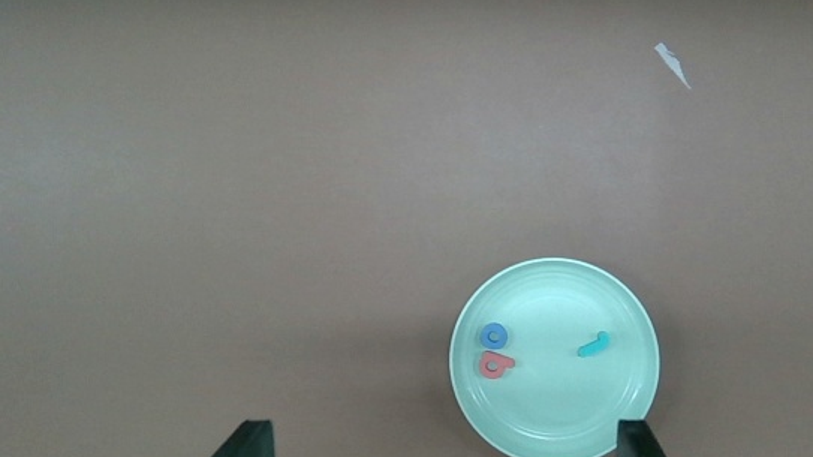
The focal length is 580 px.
<question>Is the plate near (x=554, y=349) left or right of the gripper, and by how much?</question>
<answer>7.9 cm to the right.</answer>
<question>Forward gap along the gripper's axis between gripper tips and the plate?</question>
<answer>39.6 cm.</answer>
